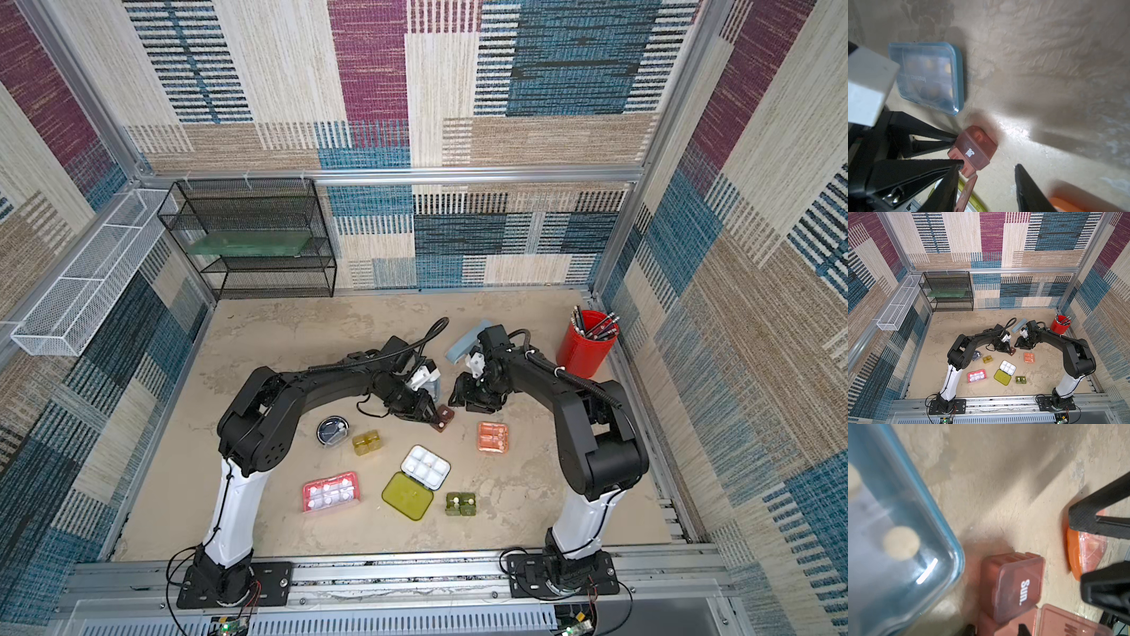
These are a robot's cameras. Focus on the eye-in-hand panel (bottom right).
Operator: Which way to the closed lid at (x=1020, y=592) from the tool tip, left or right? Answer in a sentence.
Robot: With the gripper as reference, the closed lid at (x=1020, y=592) sits to the right.
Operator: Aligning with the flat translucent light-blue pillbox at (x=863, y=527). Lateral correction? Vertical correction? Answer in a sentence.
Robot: The horizontal and vertical correction to target the flat translucent light-blue pillbox at (x=863, y=527) is 4.5 cm to the left and 6.8 cm up.
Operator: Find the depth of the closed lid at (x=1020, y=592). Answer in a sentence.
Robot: The image puts the closed lid at (x=1020, y=592) at a depth of 9.1 cm.
